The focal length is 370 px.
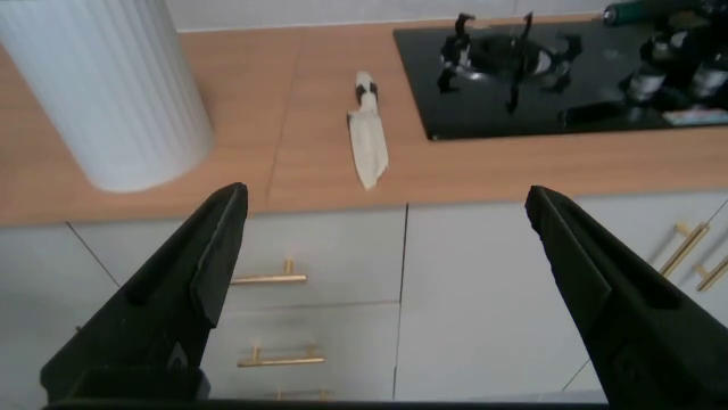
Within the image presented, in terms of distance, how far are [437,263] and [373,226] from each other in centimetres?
12.2

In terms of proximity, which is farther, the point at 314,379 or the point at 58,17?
the point at 314,379

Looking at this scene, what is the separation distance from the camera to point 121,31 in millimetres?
326

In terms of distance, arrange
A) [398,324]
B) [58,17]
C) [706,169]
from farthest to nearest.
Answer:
1. [398,324]
2. [706,169]
3. [58,17]

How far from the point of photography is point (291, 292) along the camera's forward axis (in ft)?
1.749

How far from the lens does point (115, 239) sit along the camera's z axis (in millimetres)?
428

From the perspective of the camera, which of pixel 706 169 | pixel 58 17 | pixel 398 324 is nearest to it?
pixel 58 17

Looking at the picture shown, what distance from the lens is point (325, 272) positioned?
0.502 metres

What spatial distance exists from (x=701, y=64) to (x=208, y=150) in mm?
675

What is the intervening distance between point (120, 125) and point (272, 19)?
565 mm

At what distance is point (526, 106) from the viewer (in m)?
0.509

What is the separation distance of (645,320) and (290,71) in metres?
0.638

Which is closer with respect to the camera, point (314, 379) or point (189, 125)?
point (189, 125)

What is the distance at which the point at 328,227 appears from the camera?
0.430 metres

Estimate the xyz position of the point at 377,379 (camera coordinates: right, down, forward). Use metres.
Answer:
(0.033, 0.366, 0.785)

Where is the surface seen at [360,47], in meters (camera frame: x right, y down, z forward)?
(-0.003, -0.304, 0.703)

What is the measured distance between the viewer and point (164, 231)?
1.382 ft

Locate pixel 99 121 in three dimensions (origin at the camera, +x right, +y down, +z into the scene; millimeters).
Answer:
(-246, -81, 345)

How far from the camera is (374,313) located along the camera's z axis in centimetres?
58.5

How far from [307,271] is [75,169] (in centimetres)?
30.3

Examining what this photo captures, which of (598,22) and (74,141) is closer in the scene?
(74,141)

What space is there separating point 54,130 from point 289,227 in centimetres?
37.2

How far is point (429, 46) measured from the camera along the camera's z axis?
0.681 metres
